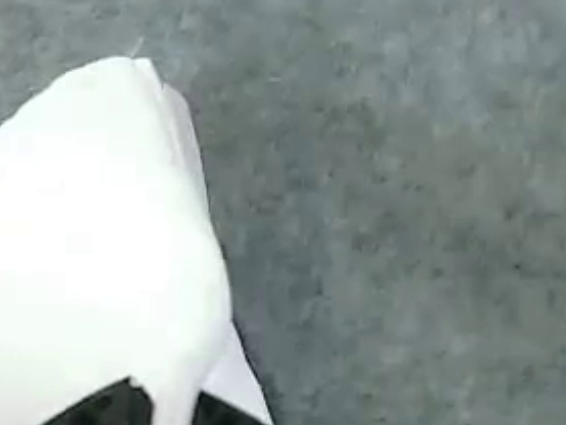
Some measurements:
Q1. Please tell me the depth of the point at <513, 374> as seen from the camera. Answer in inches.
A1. 10.8

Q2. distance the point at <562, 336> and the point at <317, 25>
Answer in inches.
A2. 4.6

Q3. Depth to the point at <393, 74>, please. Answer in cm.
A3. 28.3

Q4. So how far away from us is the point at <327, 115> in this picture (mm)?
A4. 279

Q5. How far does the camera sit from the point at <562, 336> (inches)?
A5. 10.9

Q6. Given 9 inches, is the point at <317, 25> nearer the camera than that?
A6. No.

